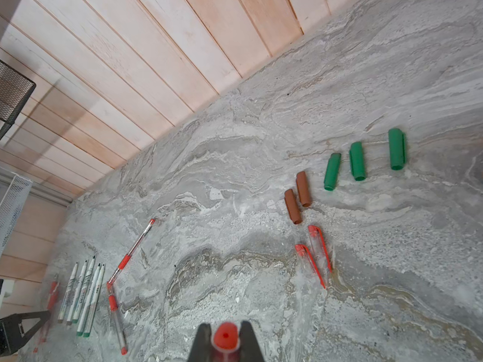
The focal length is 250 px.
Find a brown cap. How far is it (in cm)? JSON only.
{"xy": [290, 201], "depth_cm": 30.7}
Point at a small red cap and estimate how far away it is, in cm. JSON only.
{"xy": [225, 333], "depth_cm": 8.3}
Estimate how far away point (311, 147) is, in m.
0.331
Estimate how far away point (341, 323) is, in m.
0.233
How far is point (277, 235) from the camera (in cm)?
31.1
